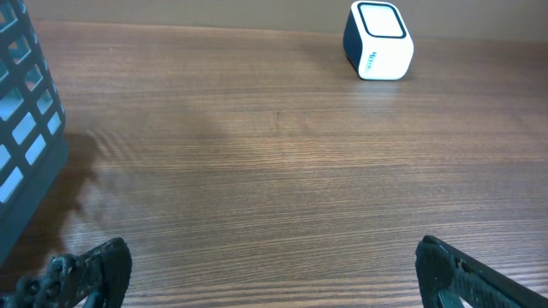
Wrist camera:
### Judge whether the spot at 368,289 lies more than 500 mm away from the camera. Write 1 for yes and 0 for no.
0

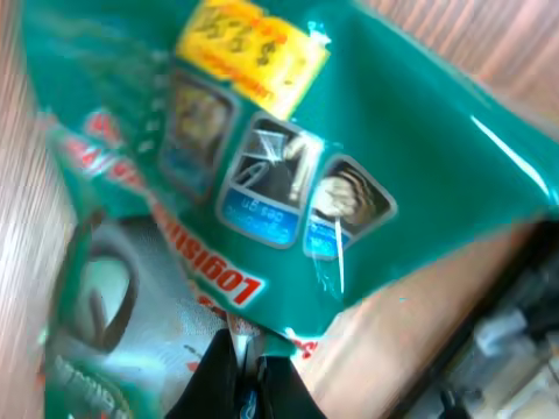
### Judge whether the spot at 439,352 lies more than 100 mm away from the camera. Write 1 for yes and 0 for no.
1

